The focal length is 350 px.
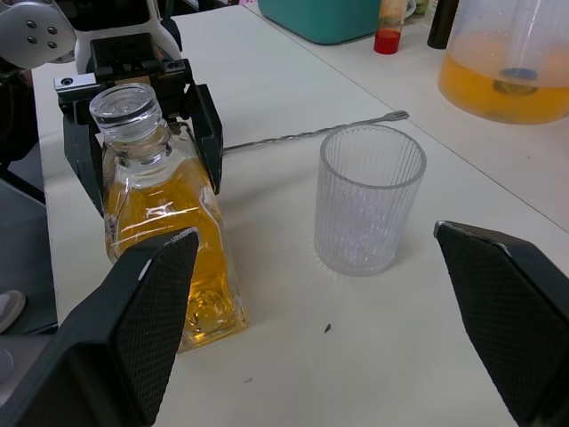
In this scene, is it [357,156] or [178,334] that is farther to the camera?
[357,156]

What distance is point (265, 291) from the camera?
26.0 centimetres

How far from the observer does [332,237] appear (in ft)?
0.822

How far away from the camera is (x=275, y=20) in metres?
0.623

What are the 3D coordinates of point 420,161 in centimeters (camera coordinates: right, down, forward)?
(8.5, -3.1, 22.2)

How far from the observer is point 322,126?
0.404 metres

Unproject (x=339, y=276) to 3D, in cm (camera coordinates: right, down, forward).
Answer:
(4.0, 5.1, 27.0)

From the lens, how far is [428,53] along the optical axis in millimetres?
548

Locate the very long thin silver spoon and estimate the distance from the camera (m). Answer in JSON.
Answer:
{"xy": [307, 135], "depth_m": 0.392}

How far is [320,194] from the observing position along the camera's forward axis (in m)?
0.242

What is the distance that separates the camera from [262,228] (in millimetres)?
301

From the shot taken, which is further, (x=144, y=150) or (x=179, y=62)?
(x=179, y=62)

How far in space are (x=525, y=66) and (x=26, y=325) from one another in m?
1.321

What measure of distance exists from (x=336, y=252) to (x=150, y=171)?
147mm

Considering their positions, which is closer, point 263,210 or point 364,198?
point 364,198

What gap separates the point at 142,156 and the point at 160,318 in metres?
0.103

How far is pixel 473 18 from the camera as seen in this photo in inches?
15.30

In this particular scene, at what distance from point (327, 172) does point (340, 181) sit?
11 mm
